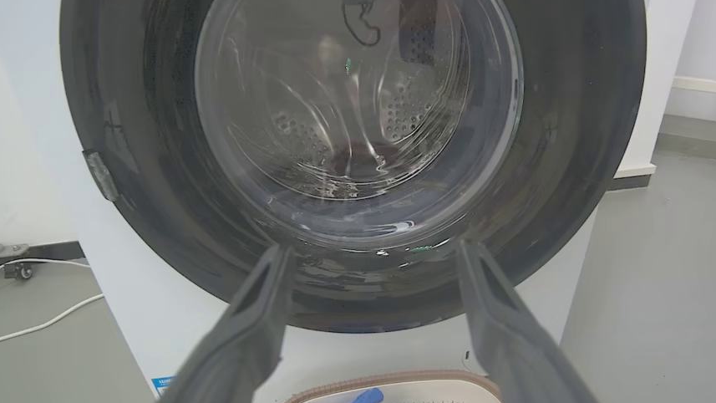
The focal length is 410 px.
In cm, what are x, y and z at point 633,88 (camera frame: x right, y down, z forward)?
(23.6, -9.8, 33.5)

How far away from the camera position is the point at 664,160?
1384 mm

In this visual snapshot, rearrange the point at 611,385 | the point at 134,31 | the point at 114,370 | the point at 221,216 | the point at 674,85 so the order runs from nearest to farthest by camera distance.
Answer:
the point at 134,31 < the point at 221,216 < the point at 611,385 < the point at 114,370 < the point at 674,85

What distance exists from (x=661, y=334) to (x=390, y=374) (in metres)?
0.567

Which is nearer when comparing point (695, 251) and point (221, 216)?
point (221, 216)

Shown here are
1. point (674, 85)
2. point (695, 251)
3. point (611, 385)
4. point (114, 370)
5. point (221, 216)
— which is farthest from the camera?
point (674, 85)

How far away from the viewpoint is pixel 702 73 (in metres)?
1.522

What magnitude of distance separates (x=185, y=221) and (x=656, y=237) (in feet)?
3.594

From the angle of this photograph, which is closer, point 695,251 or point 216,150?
point 216,150

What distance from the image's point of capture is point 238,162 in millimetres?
444

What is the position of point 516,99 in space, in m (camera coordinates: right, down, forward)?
(0.147, -0.095, 0.376)

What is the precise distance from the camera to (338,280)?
1.464 ft

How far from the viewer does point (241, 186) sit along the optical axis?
0.445m

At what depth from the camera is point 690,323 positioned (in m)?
0.719

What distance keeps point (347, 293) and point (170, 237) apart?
0.186 meters

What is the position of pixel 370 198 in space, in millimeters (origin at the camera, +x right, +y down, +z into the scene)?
(15, -3, 496)

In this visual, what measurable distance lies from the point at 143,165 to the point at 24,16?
145 millimetres

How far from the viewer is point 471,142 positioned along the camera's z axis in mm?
443

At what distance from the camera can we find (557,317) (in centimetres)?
58.5

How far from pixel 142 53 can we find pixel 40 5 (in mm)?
89

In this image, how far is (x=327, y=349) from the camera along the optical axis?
0.555m

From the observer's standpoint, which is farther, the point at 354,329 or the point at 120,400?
the point at 120,400

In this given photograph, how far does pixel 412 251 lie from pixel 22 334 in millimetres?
893
